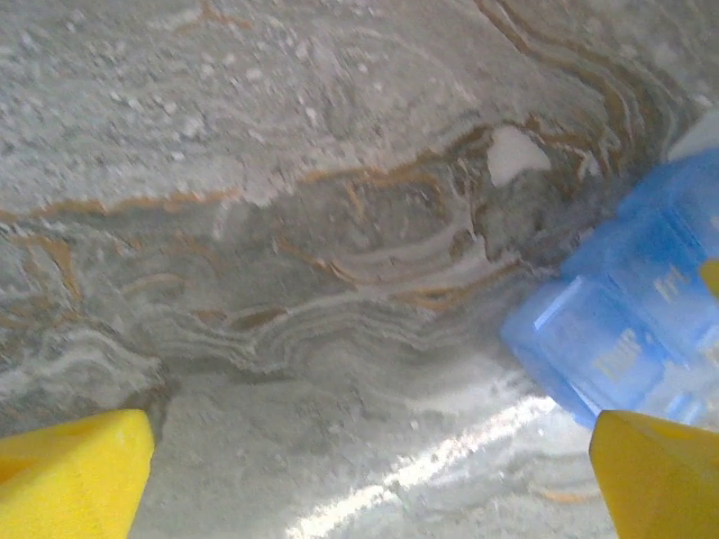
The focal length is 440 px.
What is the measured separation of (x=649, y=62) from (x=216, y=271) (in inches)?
6.28

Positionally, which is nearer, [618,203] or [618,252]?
[618,252]

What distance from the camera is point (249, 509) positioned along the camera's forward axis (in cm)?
12.4

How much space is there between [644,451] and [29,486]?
0.315ft

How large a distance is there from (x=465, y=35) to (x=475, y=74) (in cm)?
1.3

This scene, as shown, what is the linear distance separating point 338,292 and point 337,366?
0.85 inches

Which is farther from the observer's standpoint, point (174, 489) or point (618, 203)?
point (618, 203)

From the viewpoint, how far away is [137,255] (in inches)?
4.66

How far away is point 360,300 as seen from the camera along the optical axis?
5.13 inches

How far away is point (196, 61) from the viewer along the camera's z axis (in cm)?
12.1

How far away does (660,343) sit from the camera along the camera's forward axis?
0.393 feet

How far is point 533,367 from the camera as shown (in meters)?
0.128

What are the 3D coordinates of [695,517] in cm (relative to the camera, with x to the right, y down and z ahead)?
(4.9, 3.7, 6.5)

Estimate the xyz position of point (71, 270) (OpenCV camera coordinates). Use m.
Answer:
(-0.077, 0.000, 0.115)

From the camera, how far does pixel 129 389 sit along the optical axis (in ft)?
0.387

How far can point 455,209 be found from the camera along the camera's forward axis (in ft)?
0.447

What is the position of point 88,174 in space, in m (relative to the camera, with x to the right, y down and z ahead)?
(-0.073, -0.025, 0.116)

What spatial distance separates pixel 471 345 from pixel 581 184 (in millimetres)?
65

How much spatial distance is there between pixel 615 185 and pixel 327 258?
0.329 feet

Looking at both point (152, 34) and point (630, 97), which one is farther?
point (630, 97)

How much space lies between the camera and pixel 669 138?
152 mm
